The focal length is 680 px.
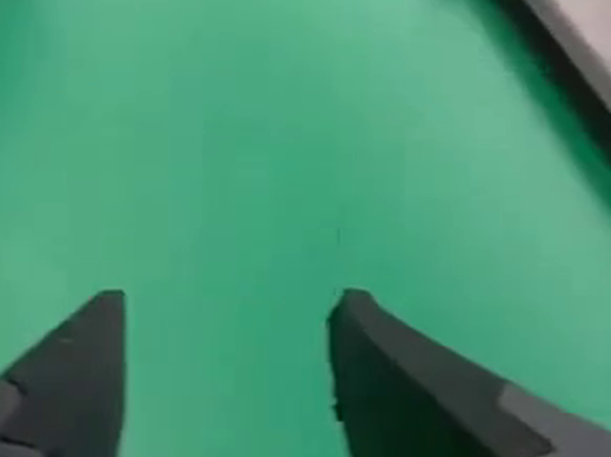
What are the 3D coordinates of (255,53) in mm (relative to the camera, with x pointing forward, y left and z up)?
(315, 24, 81)

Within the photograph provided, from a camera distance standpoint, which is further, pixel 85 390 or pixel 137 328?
pixel 137 328

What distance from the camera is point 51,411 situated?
0.208 ft

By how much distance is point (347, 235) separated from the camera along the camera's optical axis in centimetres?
27.6

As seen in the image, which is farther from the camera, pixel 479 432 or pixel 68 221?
pixel 68 221

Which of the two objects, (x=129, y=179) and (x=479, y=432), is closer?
(x=479, y=432)

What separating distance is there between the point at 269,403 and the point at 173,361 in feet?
0.111

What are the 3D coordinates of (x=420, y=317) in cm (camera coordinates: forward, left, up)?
(26.5, -4.1, -3.3)

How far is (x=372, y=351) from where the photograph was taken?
0.091 meters

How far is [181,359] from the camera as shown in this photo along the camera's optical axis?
0.714 feet

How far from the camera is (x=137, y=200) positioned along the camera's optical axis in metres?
0.243

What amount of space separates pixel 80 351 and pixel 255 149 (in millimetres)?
208

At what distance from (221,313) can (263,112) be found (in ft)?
0.331

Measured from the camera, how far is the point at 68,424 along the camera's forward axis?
0.064m

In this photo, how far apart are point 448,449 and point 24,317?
0.535 feet

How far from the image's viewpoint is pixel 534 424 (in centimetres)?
7.1

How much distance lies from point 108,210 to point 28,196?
29 mm

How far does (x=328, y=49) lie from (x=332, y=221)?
10.4 cm

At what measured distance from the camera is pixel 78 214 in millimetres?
229

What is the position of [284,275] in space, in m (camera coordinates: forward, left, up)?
(0.254, 0.009, -0.017)

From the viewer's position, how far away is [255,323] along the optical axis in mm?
237
